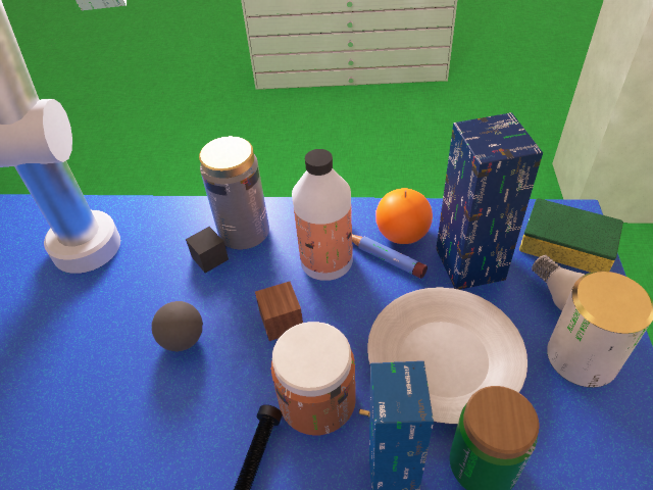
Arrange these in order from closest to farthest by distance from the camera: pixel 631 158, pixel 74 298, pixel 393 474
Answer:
pixel 393 474
pixel 74 298
pixel 631 158

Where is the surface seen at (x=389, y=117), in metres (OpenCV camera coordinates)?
(0.275, -0.557, 2.458)

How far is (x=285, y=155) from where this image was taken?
91.19 inches

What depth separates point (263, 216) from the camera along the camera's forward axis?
73.3cm

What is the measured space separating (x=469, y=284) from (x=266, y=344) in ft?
0.839

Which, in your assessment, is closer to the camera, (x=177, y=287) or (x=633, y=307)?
(x=633, y=307)

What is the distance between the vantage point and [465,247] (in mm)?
631

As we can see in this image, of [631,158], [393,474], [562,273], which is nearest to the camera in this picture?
[393,474]

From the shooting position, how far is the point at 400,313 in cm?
65.2

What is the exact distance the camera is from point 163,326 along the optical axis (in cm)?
61.3

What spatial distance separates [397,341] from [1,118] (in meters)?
0.488

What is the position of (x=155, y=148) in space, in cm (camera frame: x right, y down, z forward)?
(-73.0, -41.2, 239.4)

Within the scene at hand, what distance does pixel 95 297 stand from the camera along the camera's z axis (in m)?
0.710

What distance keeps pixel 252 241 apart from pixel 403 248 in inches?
7.85

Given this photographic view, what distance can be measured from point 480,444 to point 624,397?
22.3 cm

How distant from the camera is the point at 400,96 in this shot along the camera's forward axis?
8.417ft

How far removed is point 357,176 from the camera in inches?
86.87

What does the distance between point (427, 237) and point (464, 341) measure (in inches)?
6.62

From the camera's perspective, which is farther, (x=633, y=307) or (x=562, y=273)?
(x=562, y=273)

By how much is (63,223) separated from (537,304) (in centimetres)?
58.5

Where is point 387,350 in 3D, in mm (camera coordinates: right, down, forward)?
(67, 117, 623)

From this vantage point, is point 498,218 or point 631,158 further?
point 631,158

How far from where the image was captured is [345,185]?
2.094 ft
